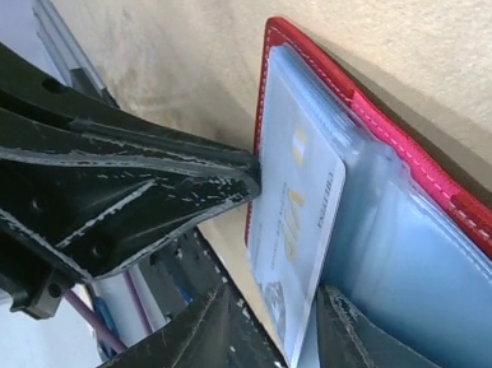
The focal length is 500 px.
### How big is the sideways gap from the hand to the silvery credit card located at (x=302, y=169), and which way? In m, please. Leave out the unit. Count right as positive.
+0.009

### How far is it, along the gripper's heading, from the fingertips to the silvery credit card located at (x=302, y=169)? In m, please. Leave out the unit.
0.022

